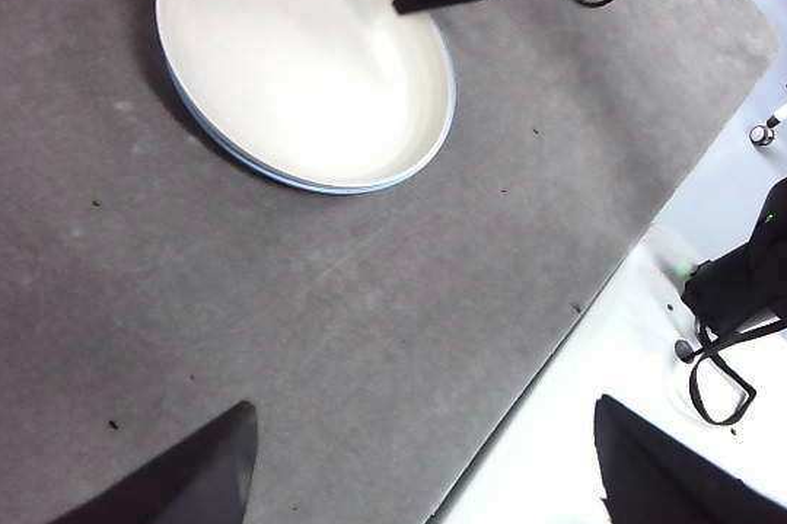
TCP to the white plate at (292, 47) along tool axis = 395 mm
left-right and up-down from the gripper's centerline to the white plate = left: 98 mm, then up: 47 mm
